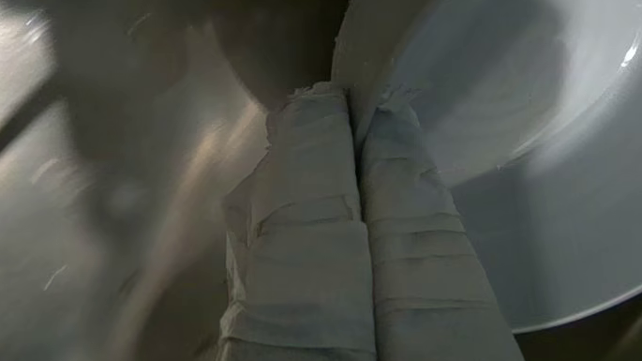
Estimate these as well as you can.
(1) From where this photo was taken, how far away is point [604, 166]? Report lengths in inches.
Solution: 7.1in.
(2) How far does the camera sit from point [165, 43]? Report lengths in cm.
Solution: 13.2cm.
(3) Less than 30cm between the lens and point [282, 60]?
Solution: Yep.
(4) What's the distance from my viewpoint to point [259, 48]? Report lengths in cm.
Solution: 14.2cm.
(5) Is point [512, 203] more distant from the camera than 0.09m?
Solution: Yep.
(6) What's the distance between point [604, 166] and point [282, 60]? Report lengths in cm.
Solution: 10.3cm.
